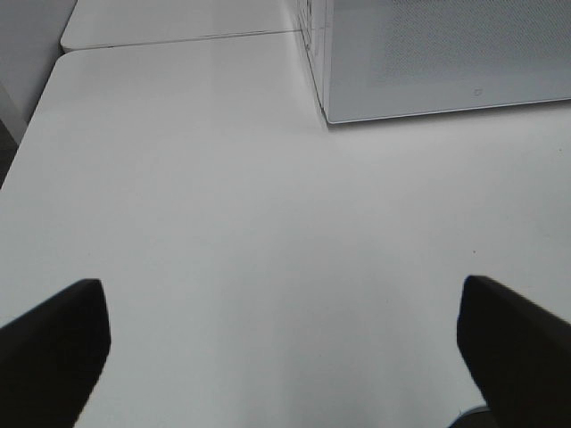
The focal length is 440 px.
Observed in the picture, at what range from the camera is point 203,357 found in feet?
1.209

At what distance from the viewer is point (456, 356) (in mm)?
360

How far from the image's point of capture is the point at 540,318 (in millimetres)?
93

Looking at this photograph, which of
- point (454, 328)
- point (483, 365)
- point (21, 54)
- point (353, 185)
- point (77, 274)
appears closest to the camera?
point (483, 365)

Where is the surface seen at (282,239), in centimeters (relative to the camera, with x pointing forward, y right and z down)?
(44.7, -0.1, 4.6)

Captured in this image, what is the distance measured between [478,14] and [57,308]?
48.8 cm

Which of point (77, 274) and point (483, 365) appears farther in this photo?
point (77, 274)

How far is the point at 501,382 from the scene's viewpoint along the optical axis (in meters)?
0.102

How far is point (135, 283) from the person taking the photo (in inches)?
16.53

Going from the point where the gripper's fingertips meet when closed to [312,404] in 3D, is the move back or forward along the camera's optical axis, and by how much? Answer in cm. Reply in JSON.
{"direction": "forward", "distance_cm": 21.9}

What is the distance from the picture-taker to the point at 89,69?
2.247 feet

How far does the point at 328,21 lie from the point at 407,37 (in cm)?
8.5

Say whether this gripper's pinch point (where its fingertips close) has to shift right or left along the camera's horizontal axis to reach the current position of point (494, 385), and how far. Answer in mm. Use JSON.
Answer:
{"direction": "right", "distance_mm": 50}

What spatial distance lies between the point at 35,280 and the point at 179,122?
10.17 inches

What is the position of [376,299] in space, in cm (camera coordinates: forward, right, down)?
(39.7, 8.3, 9.4)

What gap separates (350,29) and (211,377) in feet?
1.157

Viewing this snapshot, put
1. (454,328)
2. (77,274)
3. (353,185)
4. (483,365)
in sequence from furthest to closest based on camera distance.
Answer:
(353,185), (77,274), (454,328), (483,365)

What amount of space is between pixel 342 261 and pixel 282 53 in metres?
0.396

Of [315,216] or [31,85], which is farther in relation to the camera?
[31,85]

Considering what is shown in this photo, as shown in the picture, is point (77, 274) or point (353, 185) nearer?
point (77, 274)

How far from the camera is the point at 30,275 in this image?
0.431m

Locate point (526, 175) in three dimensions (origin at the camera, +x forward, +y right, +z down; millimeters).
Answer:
(487, 266, -21)

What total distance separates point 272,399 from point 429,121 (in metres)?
0.382

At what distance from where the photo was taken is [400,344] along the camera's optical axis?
1.208ft

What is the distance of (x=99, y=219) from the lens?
47.7cm

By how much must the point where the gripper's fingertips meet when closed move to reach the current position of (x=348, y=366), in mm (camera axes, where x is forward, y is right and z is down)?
(237, 52, 107)

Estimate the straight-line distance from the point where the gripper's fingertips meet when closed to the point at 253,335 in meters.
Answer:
0.275
